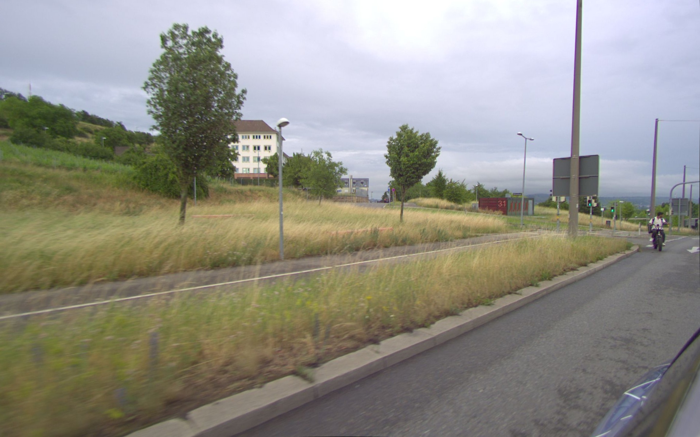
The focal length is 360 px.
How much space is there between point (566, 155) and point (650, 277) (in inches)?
394

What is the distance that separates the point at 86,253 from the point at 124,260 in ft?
2.46

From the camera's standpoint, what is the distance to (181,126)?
12166 millimetres

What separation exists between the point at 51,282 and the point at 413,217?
2053 cm

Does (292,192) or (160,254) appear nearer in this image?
(160,254)

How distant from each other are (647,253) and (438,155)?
11.2 meters

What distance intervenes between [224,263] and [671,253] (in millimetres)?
16224

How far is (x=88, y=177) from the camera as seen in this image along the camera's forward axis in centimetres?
3197

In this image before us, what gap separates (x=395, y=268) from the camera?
29.0ft

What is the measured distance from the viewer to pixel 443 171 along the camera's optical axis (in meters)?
72.3

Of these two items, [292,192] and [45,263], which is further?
[292,192]

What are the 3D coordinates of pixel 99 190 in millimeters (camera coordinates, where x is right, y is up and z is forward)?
(-20551, 1921, 30234)

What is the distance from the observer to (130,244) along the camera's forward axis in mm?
8614

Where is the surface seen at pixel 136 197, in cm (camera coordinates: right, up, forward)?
(-1832, 145, 3172)

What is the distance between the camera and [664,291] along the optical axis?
710cm

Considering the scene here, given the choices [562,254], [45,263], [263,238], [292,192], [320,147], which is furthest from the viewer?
[292,192]

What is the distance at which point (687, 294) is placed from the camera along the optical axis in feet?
22.5

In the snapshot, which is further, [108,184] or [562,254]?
[108,184]

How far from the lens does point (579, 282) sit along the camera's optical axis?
7889 millimetres

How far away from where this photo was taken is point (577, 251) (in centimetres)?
1112

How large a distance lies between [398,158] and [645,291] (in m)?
15.3

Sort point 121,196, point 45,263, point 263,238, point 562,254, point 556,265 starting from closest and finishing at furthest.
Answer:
1. point 45,263
2. point 556,265
3. point 562,254
4. point 263,238
5. point 121,196

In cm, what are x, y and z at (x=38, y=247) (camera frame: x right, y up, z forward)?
(-664, -70, 782)
